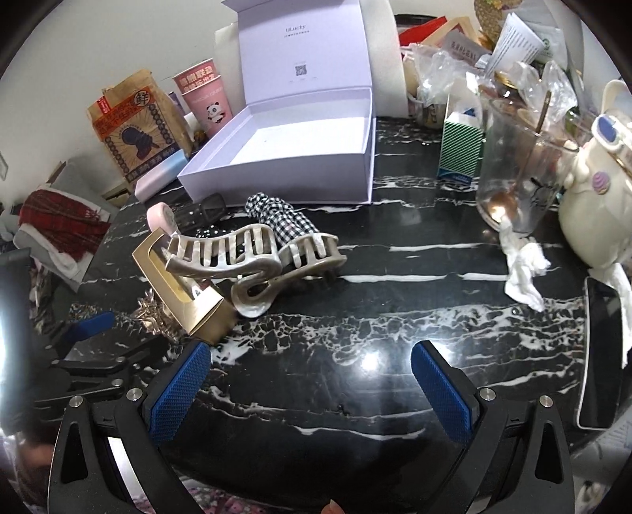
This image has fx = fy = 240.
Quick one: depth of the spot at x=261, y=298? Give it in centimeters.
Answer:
roughly 18.8 centimetres
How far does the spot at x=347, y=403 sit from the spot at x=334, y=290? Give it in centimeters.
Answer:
roughly 8.5 centimetres
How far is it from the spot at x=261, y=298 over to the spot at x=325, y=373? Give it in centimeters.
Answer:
roughly 7.6 centimetres
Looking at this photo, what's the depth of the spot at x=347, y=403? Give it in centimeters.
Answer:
roughly 14.1 centimetres
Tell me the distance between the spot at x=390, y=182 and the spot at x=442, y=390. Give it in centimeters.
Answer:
roughly 22.3 centimetres
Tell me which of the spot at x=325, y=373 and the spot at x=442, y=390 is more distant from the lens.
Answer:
the spot at x=325, y=373
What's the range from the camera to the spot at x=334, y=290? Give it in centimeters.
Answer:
roughly 18.9 centimetres
